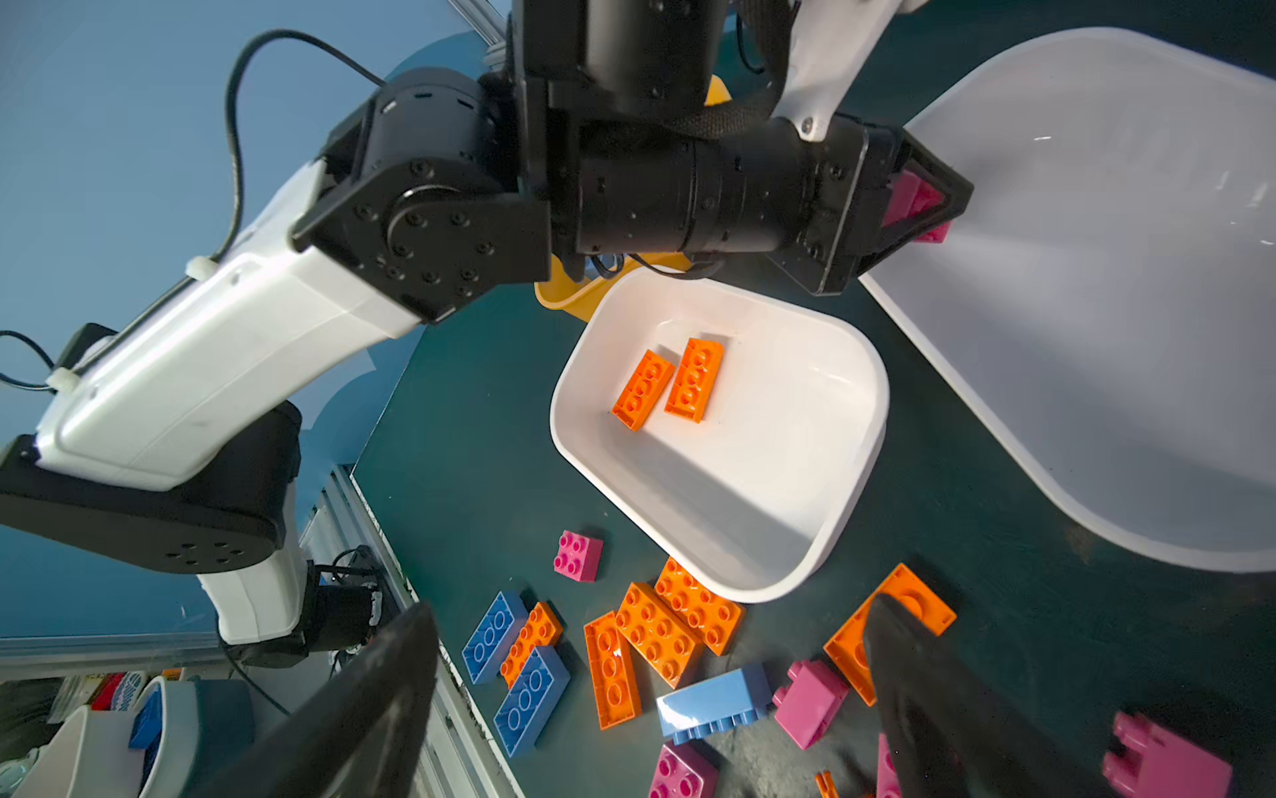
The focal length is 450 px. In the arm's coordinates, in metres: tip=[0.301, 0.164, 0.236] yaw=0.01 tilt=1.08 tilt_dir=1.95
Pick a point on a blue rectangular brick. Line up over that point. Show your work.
Blue rectangular brick: at (485, 652)
Spot straight below the gripper: (858, 623)
Gap right in the image ≈ -0.307 m
Gap up in the image ≈ -0.018 m
Image right, in the arm's axes = (cos(yaw), sin(yaw)) = (cos(0.01), sin(0.01)) = (1.000, 0.010)
Image up, in the arm's axes = (-sin(yaw), cos(yaw)) = (-0.010, 1.000)
Move = gap right × image right + gap up × image up = -0.307 × (1.000, 0.010) + (-0.018) × (-0.010, 1.000) = (-0.307, -0.021) m
Target = tip + move = (0.301, 0.164) + (-0.307, -0.021) = (-0.006, 0.143) m
Distance to move = √((-0.307)² + (-0.021)²) = 0.308 m
Lined up already (within 0.02 m)? 0.308 ≥ 0.02, so no
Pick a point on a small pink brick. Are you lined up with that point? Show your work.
Small pink brick: at (578, 550)
Spot straight below the gripper: (858, 623)
Gap right in the image ≈ -0.203 m
Gap up in the image ≈ 0.052 m
Image right, in the arm's axes = (cos(yaw), sin(yaw)) = (cos(0.01), sin(0.01)) = (1.000, 0.010)
Image up, in the arm's axes = (-sin(yaw), cos(yaw)) = (-0.010, 1.000)
Move = gap right × image right + gap up × image up = -0.203 × (1.000, 0.010) + 0.052 × (-0.010, 1.000) = (-0.204, 0.050) m
Target = tip + move = (0.301, 0.164) + (-0.204, 0.050) = (0.097, 0.214) m
Distance to move = √((-0.204)² + 0.050²) = 0.210 m
Lined up (within 0.02 m)? 0.210 ≥ 0.02, so no
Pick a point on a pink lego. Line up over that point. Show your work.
Pink lego: at (808, 702)
Spot straight below the gripper: (858, 623)
Gap right in the image ≈ -0.027 m
Gap up in the image ≈ -0.035 m
Image right, in the arm's axes = (cos(yaw), sin(yaw)) = (cos(0.01), sin(0.01)) = (1.000, 0.010)
Image up, in the arm's axes = (-sin(yaw), cos(yaw)) = (-0.010, 1.000)
Move = gap right × image right + gap up × image up = -0.027 × (1.000, 0.010) + (-0.035) × (-0.010, 1.000) = (-0.027, -0.035) m
Target = tip + move = (0.301, 0.164) + (-0.027, -0.035) = (0.274, 0.129) m
Distance to move = √((-0.027)² + (-0.035)²) = 0.044 m
Lined up already (within 0.02 m)? 0.044 ≥ 0.02, so no
